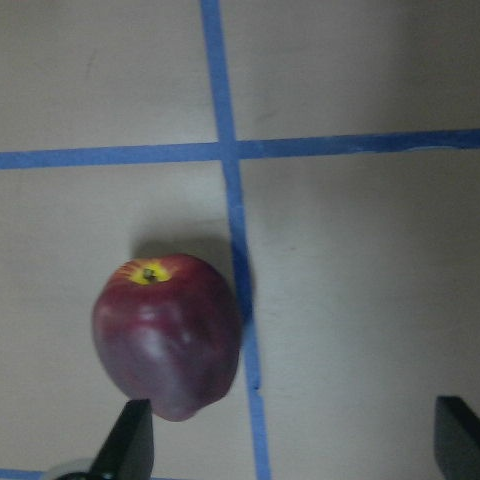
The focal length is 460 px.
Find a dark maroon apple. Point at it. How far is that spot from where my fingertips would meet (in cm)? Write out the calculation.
Where the fingertips would meet: at (290, 408), depth ≈ 16.0 cm
Dark maroon apple: at (166, 319), depth ≈ 22.3 cm
Ahead = object depth − fingertip depth = 22.3 − 16.0 = 6.3 cm
Right of the fingertips ≈ -5.5 cm
Down from the fingertips ≈ -2.0 cm
Straight-line distance = √(ahead² + right² + down²) = √(6.3² + (-5.5)² + (-2.0)²) = 8.6 cm
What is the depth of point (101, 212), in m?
0.273
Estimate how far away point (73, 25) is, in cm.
24.1
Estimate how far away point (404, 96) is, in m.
0.232
